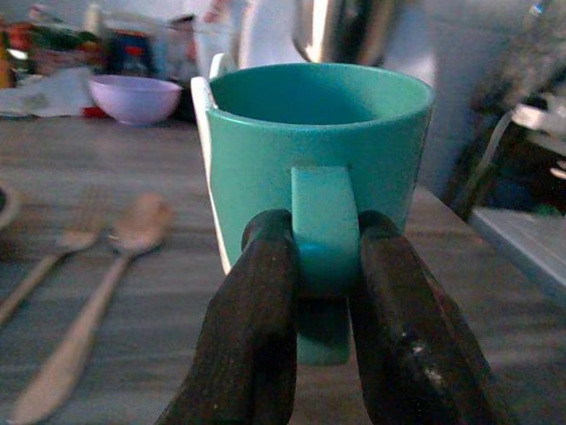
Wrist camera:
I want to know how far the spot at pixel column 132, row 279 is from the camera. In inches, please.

9.3 in.

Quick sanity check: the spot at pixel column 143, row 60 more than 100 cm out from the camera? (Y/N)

N.

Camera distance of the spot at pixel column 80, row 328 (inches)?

7.5 in.

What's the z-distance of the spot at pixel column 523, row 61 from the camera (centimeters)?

58.9 cm.

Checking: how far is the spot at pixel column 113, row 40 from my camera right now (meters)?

0.643 m.

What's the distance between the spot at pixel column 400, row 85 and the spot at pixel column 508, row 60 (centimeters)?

62.4 cm.

